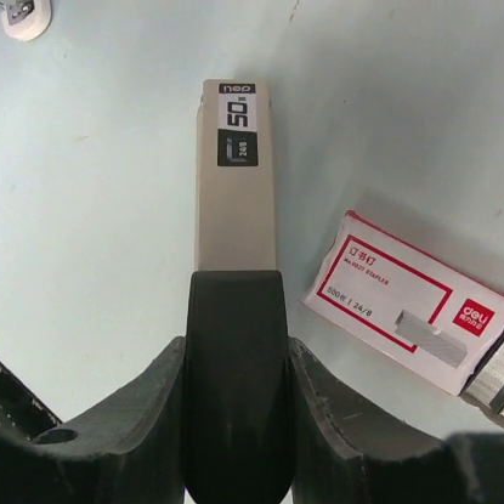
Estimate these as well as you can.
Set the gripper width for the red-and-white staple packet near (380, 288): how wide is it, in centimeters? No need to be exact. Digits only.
4

